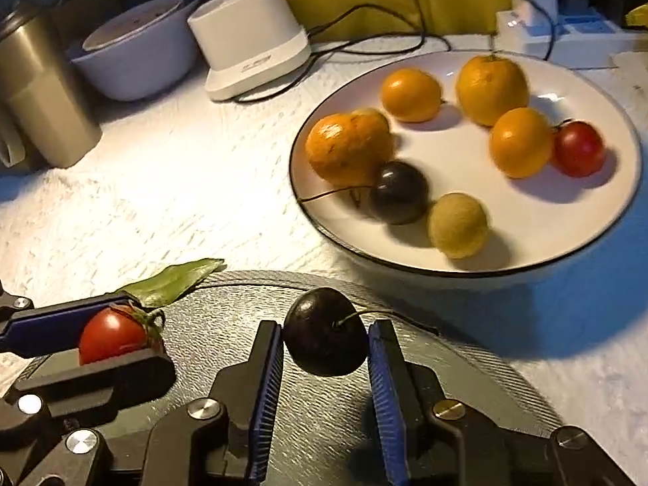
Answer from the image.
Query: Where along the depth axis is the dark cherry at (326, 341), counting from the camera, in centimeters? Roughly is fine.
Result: 11 centimeters.
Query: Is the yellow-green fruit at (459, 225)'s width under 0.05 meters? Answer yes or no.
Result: Yes.
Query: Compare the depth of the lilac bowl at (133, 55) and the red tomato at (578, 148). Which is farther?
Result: The lilac bowl.
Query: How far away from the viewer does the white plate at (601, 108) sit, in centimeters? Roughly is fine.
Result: 18 centimeters.
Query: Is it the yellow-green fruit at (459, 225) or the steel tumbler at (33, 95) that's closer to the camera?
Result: The yellow-green fruit.
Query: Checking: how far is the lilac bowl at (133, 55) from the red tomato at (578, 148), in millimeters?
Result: 366 millimeters.
